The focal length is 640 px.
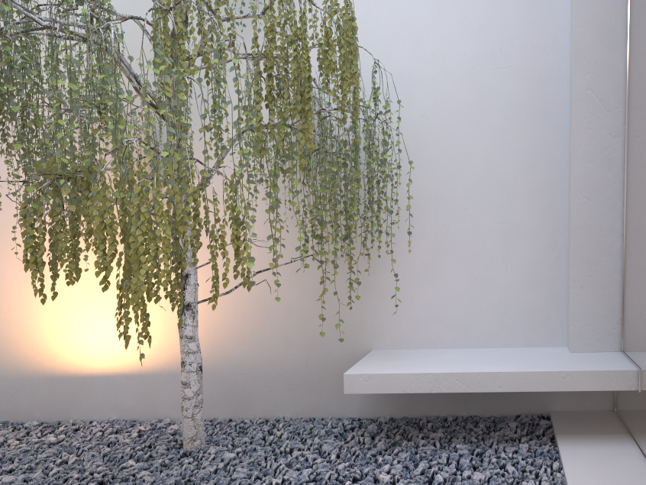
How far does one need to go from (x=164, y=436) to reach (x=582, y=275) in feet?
8.19

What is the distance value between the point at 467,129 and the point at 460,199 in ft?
1.32

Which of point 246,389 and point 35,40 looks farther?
point 246,389

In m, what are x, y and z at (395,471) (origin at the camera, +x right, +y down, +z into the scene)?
(0.33, 1.04, 2.86)

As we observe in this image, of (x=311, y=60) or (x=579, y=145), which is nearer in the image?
(x=579, y=145)

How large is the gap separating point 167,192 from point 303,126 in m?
0.60

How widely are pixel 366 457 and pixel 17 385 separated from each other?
8.03ft

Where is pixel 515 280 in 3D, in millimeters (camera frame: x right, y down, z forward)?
(1103, 212, 3621)

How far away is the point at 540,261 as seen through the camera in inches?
141

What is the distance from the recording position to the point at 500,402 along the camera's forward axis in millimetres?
3643

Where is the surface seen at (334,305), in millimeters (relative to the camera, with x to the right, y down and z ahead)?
(66, 373, 3923)

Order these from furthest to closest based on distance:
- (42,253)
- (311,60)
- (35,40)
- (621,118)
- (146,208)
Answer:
(311,60) → (35,40) → (621,118) → (42,253) → (146,208)

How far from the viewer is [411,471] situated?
114 inches

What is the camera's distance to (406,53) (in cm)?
380

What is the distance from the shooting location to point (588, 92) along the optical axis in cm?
333

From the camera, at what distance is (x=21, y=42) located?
141 inches

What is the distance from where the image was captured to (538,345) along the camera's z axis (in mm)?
3581

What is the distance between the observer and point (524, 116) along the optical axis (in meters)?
3.61

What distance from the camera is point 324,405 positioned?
3940mm

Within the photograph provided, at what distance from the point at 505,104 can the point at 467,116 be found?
224mm

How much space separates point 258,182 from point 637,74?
2.08 meters

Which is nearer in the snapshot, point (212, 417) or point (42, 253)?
point (42, 253)

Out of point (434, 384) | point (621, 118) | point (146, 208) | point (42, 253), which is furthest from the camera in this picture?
point (621, 118)
